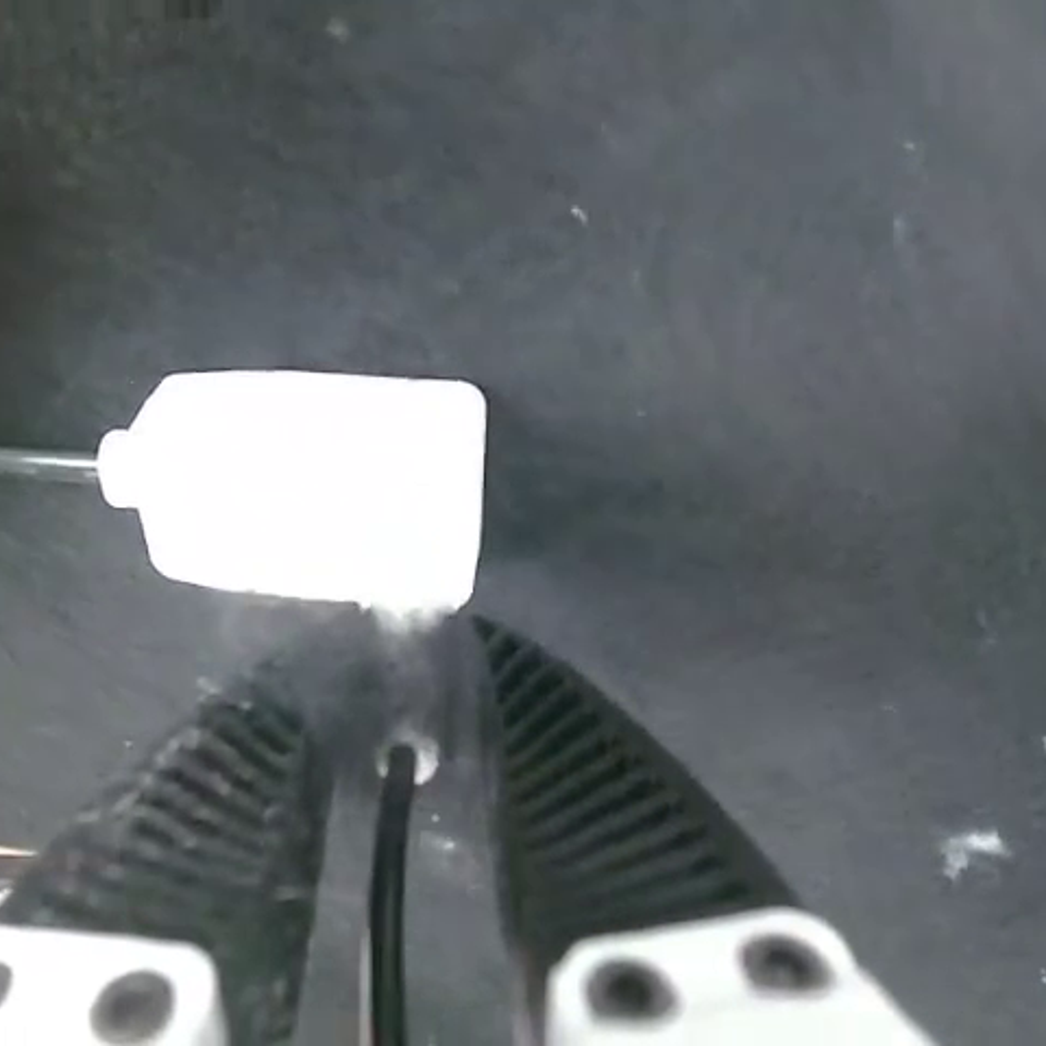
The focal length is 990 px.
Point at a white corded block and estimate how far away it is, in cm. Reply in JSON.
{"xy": [293, 484], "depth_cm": 13.1}
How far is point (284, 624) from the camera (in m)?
0.17
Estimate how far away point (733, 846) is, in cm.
9.1
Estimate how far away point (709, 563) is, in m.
0.16
